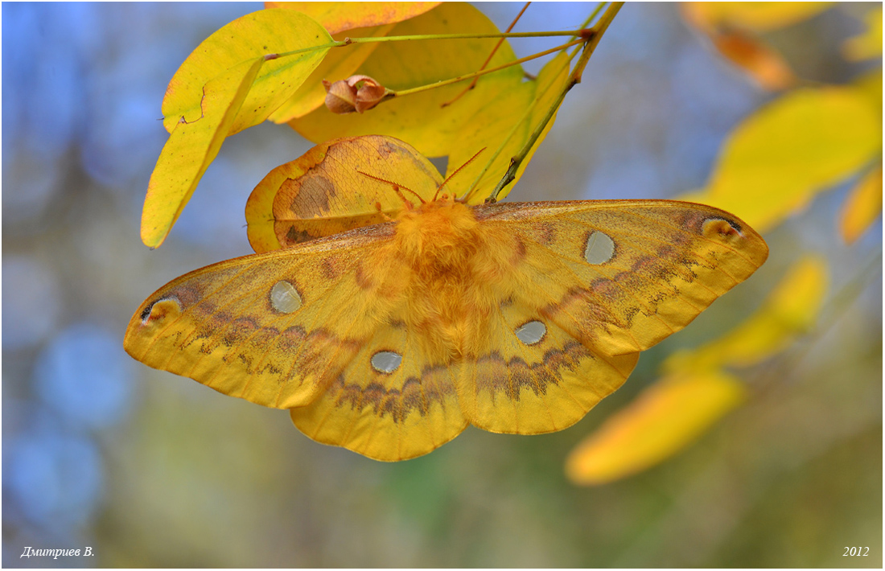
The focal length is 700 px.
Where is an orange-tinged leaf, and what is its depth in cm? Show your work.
Pixel: (336, 191)
Opposite edges: (246, 220), (426, 160)
Size in pixels = sqrt((426 - 246)^2 + (220 - 160)^2) = 190 px
True size ≈ 2.8 cm
Depth = focal length * true size / size in pixels = 700 * 2.8 / 190 = 10.3 cm
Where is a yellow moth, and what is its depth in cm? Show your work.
Pixel: (434, 300)
Opposite edges: (129, 326), (767, 256)
Size in pixels = sqrt((767 - 129)^2 + (326 - 256)^2) = 642 px
True size ≈ 10.0 cm
Depth = focal length * true size / size in pixels = 700 * 10.0 / 642 = 10.9 cm
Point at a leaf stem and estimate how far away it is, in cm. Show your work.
Pixel: (432, 37)
Opposite edges: (265, 55), (591, 29)
Size in pixels = sqrt((591 - 265)^2 + (55 - 29)^2) = 327 px
True size ≈ 4.4 cm
Depth = focal length * true size / size in pixels = 700 * 4.4 / 327 = 9.4 cm
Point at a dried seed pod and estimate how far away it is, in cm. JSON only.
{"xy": [354, 94], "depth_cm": 9.7}
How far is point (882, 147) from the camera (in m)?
0.14
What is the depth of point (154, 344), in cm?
10.1
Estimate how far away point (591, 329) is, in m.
0.11
